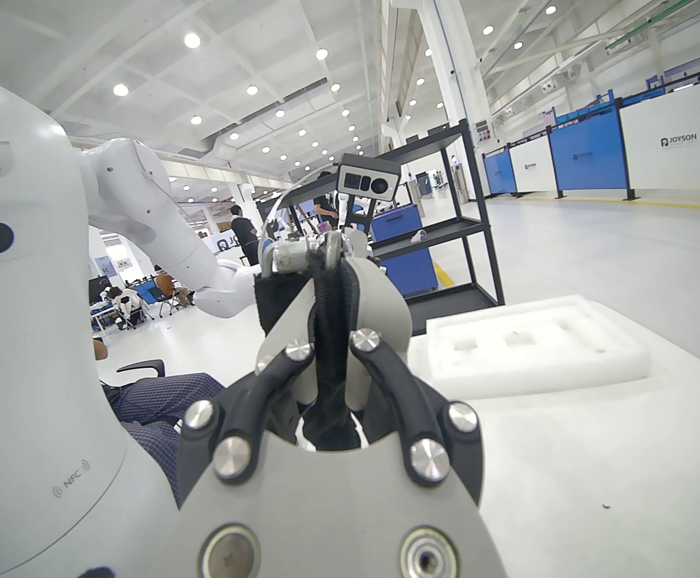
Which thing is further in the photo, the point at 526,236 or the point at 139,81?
the point at 139,81

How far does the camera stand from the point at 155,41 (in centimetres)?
334.3

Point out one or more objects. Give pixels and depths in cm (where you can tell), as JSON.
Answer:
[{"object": "lock", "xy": [298, 257]}, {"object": "white foam tray", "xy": [529, 344], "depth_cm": 42.2}]

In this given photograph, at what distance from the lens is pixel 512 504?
25.6 centimetres

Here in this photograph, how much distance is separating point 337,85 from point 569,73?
15.514 ft

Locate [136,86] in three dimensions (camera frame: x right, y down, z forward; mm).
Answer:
(-3143, -3160, 3921)

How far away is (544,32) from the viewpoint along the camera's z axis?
14.965 feet

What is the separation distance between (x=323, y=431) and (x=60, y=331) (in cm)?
28.0

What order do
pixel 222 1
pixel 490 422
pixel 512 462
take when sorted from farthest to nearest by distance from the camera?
pixel 222 1 > pixel 490 422 > pixel 512 462

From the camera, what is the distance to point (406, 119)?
619.5 centimetres

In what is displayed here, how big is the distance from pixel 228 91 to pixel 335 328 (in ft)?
20.84

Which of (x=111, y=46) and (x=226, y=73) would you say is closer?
(x=111, y=46)

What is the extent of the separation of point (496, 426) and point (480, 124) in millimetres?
4637

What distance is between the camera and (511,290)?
1.90 m

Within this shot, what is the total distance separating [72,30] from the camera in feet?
8.62

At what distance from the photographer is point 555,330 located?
0.43m

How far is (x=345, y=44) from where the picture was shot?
15.058 feet

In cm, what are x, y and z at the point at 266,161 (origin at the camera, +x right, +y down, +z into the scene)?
(-186.4, -328.9, 696.0)
